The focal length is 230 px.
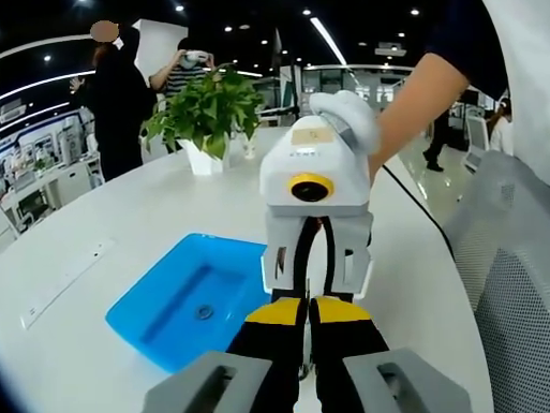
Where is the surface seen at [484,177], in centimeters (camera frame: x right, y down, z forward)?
(30.6, -4.0, 22.6)

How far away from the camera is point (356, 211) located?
15.7 cm

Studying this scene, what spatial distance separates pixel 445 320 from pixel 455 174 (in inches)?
133.70

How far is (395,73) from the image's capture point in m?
4.203

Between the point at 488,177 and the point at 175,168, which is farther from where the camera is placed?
the point at 175,168

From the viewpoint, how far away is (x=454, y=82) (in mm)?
178

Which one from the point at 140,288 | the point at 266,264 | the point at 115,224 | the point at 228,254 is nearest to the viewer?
the point at 266,264

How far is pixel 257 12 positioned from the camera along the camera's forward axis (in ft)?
9.154

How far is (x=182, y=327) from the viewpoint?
0.684 ft

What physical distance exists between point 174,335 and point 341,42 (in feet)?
18.240

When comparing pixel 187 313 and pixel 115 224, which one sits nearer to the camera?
pixel 187 313

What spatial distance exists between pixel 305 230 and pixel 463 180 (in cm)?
322.4

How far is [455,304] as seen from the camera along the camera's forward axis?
176 millimetres

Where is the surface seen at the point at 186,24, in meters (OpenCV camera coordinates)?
(-1.656, -3.016, 2.692)

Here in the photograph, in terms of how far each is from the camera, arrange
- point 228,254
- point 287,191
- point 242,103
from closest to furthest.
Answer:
point 287,191 → point 228,254 → point 242,103

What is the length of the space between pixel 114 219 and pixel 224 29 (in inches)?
171.94

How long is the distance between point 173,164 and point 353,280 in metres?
0.968

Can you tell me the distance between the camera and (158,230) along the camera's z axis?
41.4 cm

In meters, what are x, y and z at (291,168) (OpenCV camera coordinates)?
(0.009, -0.021, 0.128)

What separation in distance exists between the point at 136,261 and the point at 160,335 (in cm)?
17.2

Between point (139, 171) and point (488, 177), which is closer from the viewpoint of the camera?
point (488, 177)

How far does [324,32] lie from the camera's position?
350.7 cm

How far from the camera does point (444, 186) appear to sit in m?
2.196
